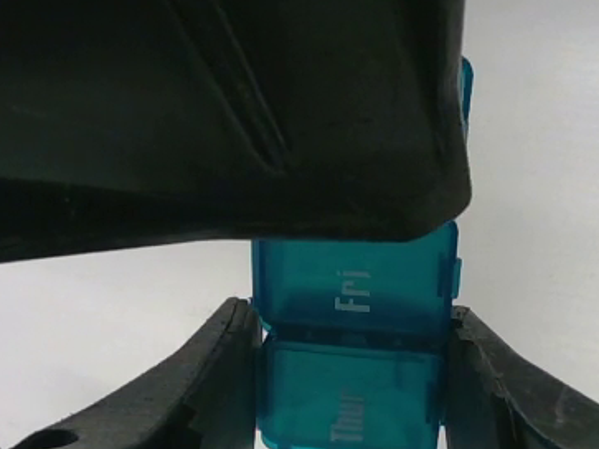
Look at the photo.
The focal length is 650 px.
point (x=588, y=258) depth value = 22.0 centimeters.
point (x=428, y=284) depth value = 12.1 centimeters.
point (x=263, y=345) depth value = 13.1 centimeters.
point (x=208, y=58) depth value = 6.6 centimeters.
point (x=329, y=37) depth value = 6.8 centimeters.
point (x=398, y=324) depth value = 12.4 centimeters.
